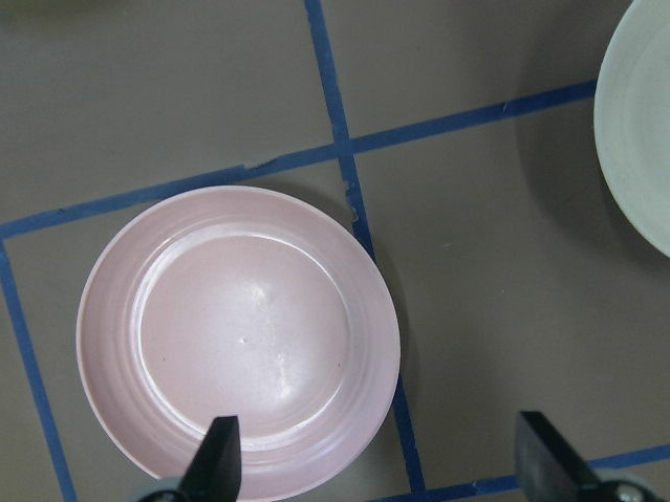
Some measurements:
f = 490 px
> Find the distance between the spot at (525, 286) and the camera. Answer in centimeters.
30.9
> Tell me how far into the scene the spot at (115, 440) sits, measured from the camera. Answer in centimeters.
31.0
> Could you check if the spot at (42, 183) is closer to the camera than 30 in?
yes
